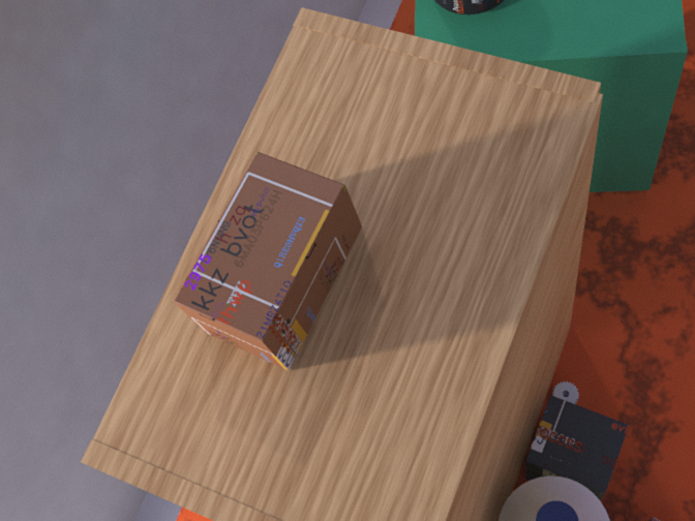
**what depth is the surface at (124, 228) at
[inches]**
55.4 inches

**what depth is the surface at (633, 148) at
[inches]**
39.0 inches

**what depth is the surface at (692, 75) at
[inches]**
44.2 inches

